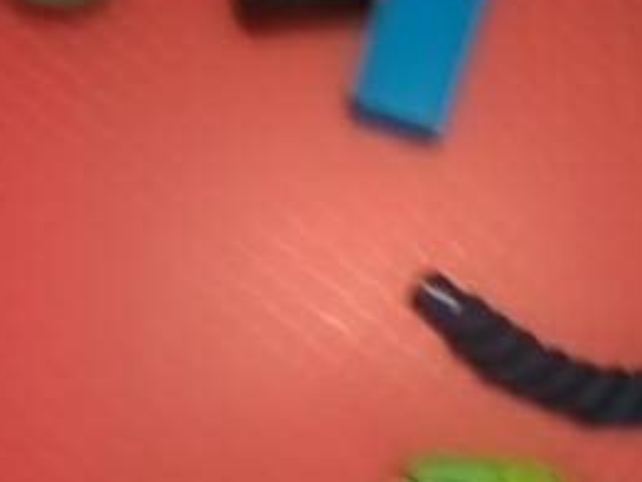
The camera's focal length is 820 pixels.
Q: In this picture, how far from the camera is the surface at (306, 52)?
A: 0.246m
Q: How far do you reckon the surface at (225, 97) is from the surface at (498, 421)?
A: 0.123m
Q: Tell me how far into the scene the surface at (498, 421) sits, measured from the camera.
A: 0.225m
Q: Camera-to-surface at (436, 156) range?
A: 0.239m
